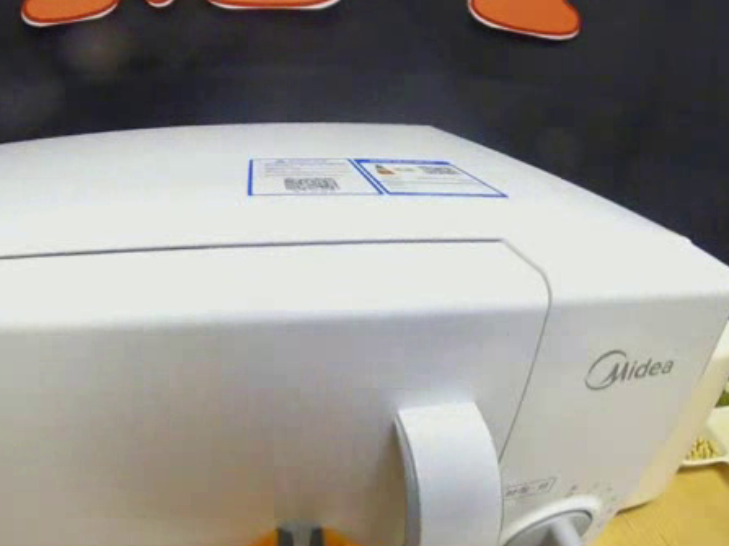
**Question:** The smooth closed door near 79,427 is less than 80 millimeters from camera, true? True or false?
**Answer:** false

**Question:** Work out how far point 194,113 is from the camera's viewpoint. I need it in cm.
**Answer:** about 52.1 centimeters

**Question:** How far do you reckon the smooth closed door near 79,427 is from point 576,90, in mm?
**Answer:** about 654 millimeters

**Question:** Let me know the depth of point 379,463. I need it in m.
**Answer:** about 0.129 meters

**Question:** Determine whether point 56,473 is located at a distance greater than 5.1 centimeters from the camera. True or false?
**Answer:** true

